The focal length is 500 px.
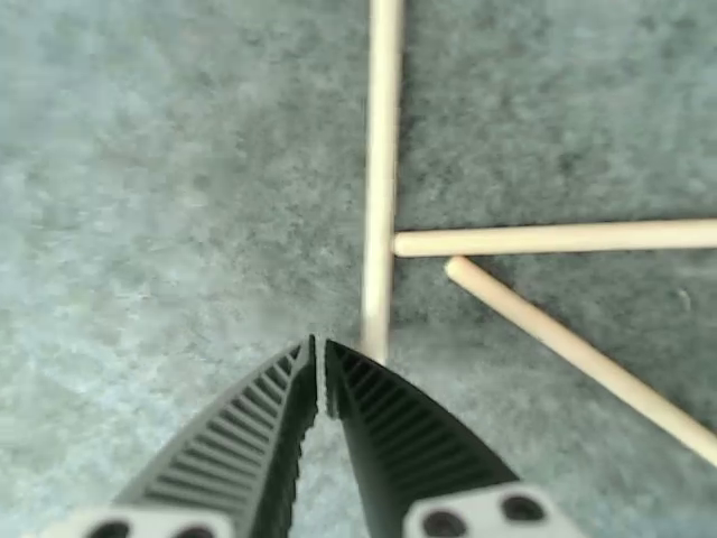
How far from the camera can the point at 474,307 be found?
0.123 metres

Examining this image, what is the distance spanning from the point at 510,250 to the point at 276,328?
0.063m

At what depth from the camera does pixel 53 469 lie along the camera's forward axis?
164 millimetres

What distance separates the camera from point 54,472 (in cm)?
16.5

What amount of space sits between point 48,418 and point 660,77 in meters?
0.189

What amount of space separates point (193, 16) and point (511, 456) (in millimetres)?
133

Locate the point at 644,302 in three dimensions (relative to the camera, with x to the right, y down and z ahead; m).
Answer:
(0.065, 0.007, 0.115)

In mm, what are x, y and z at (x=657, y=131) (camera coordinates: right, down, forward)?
(63, -29, 106)

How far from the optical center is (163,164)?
13.0cm

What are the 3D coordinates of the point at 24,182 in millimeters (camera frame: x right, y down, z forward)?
(-91, -24, 139)

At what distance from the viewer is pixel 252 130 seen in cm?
12.3

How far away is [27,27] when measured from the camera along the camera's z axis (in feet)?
0.418

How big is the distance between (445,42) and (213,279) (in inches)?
3.20

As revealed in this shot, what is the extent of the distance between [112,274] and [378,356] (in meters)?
0.077

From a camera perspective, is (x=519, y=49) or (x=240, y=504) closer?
(x=240, y=504)

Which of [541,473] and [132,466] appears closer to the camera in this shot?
[541,473]

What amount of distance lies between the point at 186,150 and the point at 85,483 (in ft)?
0.372

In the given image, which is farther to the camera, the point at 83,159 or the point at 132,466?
the point at 132,466

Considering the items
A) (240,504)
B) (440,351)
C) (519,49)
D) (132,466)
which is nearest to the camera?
(240,504)

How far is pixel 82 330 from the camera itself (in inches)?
5.84

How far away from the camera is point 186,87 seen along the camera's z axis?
0.405 ft

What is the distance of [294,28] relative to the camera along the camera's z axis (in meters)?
0.115

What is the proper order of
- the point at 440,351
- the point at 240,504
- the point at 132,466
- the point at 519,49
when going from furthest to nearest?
the point at 132,466 → the point at 440,351 → the point at 519,49 → the point at 240,504
